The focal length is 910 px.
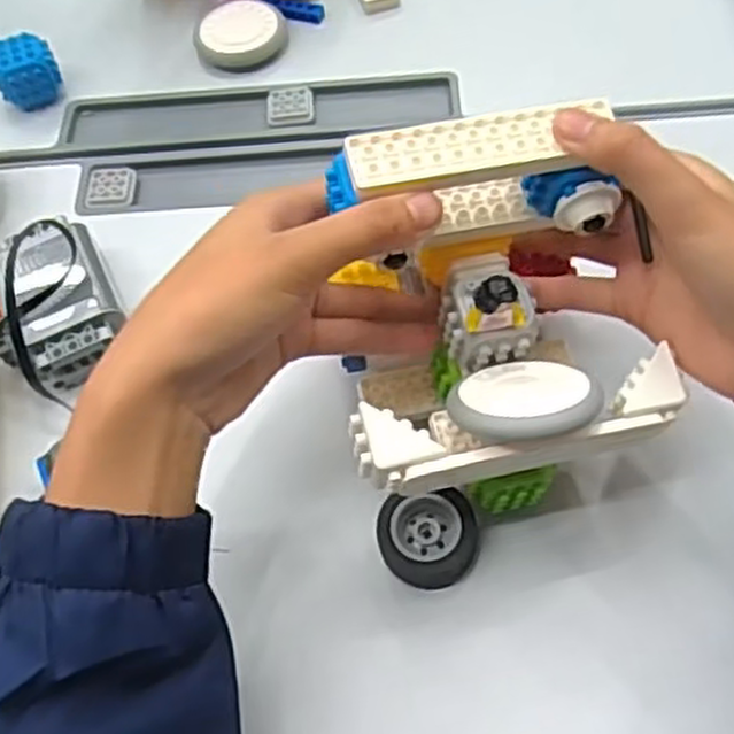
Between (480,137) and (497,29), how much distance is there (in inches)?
10.37

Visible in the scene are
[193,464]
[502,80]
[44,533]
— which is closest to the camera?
[44,533]

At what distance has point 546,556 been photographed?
397mm

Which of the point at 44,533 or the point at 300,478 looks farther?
the point at 300,478

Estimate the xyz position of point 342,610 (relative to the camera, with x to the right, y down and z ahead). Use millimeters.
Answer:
(-10, 106, 399)

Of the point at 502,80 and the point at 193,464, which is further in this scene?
the point at 502,80

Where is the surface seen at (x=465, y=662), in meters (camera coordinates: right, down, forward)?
(0.042, 0.125, 0.387)

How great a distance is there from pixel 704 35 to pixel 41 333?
0.418m

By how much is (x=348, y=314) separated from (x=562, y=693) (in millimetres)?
180

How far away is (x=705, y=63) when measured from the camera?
0.531 meters

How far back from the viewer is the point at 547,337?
44.2 centimetres

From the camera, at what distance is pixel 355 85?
550 millimetres

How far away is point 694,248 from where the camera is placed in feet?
1.039

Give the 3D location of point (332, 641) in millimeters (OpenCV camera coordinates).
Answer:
(-15, 118, 394)

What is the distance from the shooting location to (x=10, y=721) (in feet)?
0.890

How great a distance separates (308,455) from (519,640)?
12.5cm

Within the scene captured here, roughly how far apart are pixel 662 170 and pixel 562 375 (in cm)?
8.6

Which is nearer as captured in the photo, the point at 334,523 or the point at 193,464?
the point at 193,464

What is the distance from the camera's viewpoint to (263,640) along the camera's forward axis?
396mm

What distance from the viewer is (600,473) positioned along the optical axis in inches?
16.30

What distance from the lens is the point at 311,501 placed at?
41.9 cm

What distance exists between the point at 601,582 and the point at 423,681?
0.284 feet

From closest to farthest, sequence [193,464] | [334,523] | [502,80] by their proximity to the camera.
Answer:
[193,464], [334,523], [502,80]
